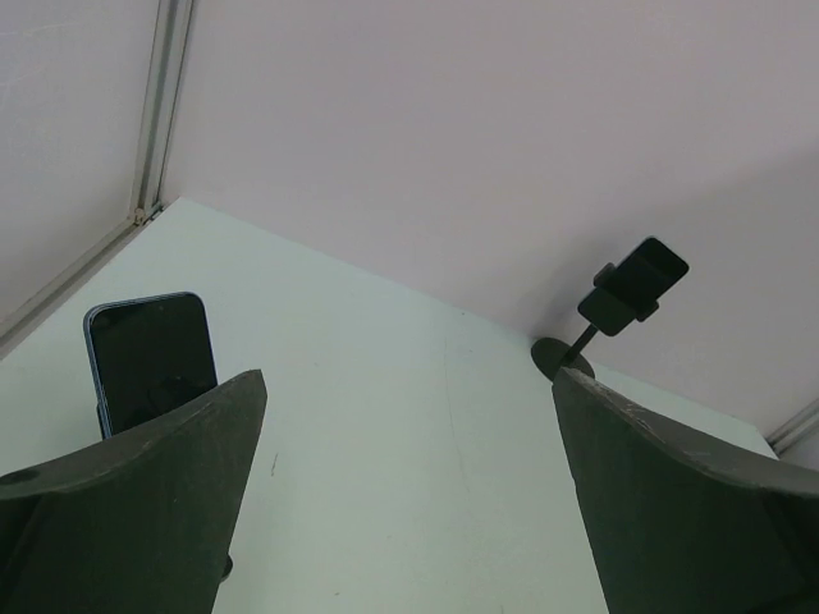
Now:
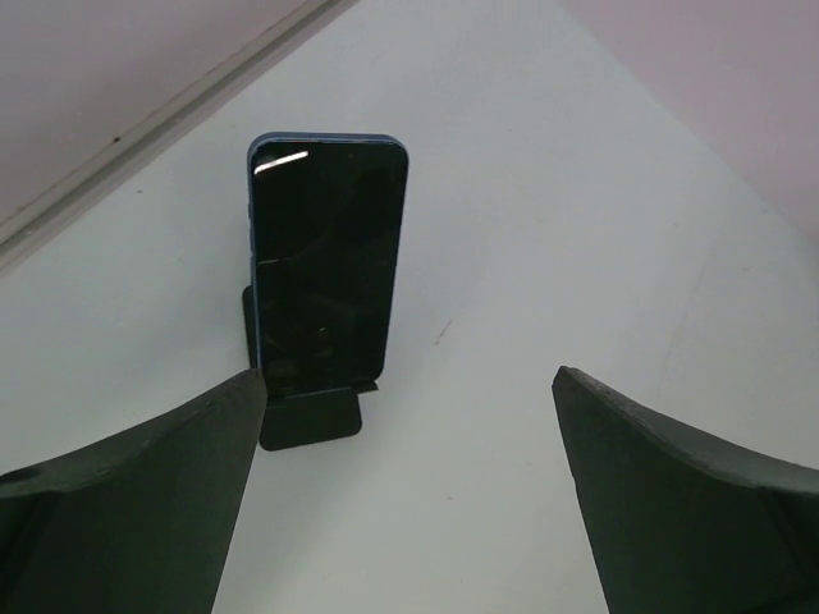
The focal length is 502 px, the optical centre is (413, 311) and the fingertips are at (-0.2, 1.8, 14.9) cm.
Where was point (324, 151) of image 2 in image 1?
[142, 309]
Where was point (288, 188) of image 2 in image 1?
[122, 343]
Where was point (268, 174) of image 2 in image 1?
[104, 335]
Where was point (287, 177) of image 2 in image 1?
[120, 336]
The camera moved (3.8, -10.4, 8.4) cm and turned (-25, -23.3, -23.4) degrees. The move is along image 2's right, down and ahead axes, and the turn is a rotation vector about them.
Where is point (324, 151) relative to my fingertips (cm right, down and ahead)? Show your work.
In image 1: (142, 309)
Lens distortion: small
Corrected for the turn = (142, 309) rotated by (25, 23.3, 23.4) degrees = (415, 19)
Disparity in y = 19 − 151 = -132 px
Pixels from centre = 19 − 311 = -292 px
Depth = (focal length × move down − pixels from centre × move ahead) ÷ disparity = (502 × (-10.4) − (-292) × 8.4) ÷ (-132) = (-5220.8 − (-2452.8)) ÷ (-132) = -2768 ÷ (-132) = 21.0 cm
Right of the camera = (x − centre x) × depth ÷ focal length = (324 − 413) × 21.0 ÷ 502 = -3.7 cm
Down from the camera = (y − centre y) × depth ÷ focal length = (151 − 311) × 21.0 ÷ 502 = -6.7 cm
Offset = (right, down, depth) − fingertips = (-3.7, -6.7, 21.0) − (-0.2, 1.8, 14.9) = (-3.5, -8.5, 6.1) cm
Between the fingers? no
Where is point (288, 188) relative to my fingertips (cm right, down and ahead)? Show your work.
In image 1: (122, 343)
Lens distortion: small
Corrected for the turn = (122, 343) rotated by (25, 23.3, 23.4) degrees = (389, 50)
Disparity in y = 50 − 188 = -138 px
Pixels from centre = 50 − 311 = -261 px
Depth = (focal length × move down − pixels from centre × move ahead) ÷ disparity = (502 × (-10.4) − (-261) × 8.4) ÷ (-138) = (-5220.8 − (-2192.4)) ÷ (-138) = -3028.4 ÷ (-138) = 21.9 cm
Right of the camera = (x − centre x) × depth ÷ focal length = (288 − 413) × 21.9 ÷ 502 = -5.5 cm
Down from the camera = (y − centre y) × depth ÷ focal length = (188 − 311) × 21.9 ÷ 502 = -5.4 cm
Offset = (right, down, depth) − fingertips = (-5.5, -5.4, 21.9) − (-0.2, 1.8, 14.9) = (-5.3, -7.2, 7.0) cm
Between the fingers? no
